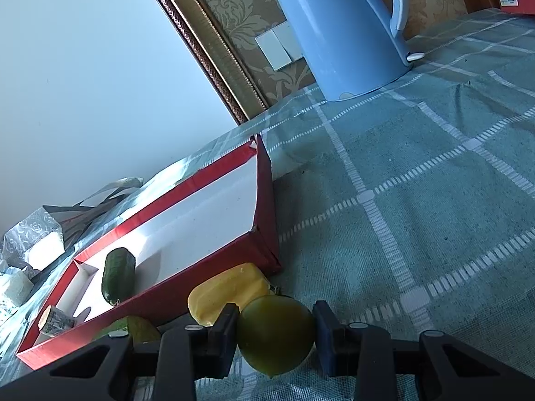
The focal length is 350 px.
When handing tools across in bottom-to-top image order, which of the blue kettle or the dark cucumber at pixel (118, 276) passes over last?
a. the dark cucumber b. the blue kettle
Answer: b. the blue kettle
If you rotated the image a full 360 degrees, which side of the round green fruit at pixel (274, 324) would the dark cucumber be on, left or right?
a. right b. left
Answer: b. left
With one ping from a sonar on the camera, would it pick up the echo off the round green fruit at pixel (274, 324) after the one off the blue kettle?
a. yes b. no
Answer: b. no
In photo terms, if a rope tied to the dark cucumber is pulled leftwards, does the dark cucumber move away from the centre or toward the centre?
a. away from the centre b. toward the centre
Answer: a. away from the centre
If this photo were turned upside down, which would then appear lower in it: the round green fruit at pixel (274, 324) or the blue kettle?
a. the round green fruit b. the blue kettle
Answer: b. the blue kettle
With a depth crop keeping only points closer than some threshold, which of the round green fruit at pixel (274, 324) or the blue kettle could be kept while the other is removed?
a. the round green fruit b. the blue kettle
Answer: a. the round green fruit
